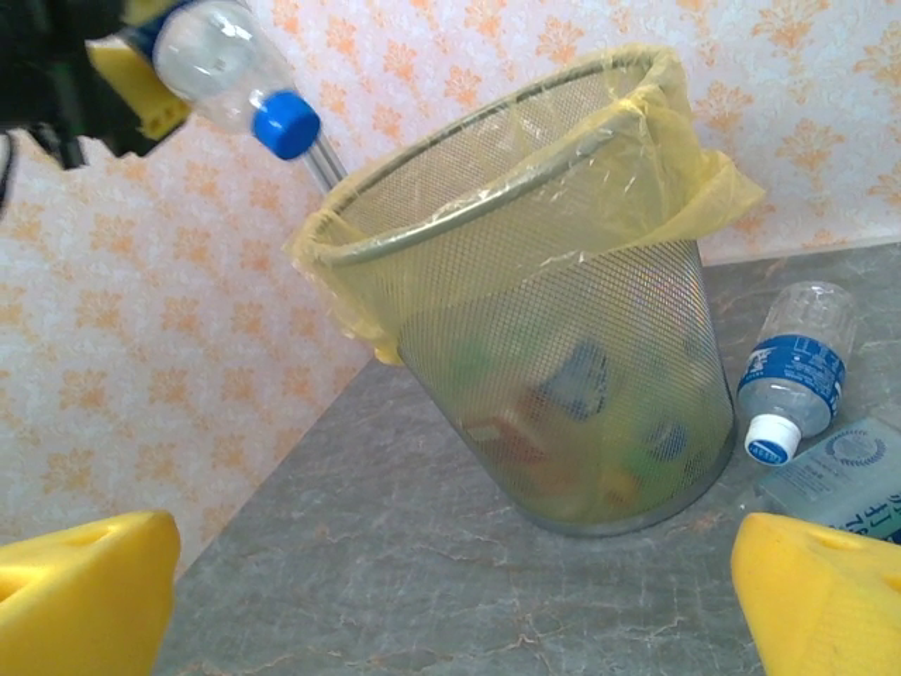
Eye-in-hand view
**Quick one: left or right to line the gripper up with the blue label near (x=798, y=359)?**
Right.

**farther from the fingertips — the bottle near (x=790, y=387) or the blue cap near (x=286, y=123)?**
The bottle.

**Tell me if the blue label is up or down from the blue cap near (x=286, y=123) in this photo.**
Down.

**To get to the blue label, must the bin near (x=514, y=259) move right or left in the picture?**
Right.

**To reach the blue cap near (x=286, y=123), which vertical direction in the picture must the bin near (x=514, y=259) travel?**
Up.

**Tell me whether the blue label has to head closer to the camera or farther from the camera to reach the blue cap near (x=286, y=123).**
Closer.

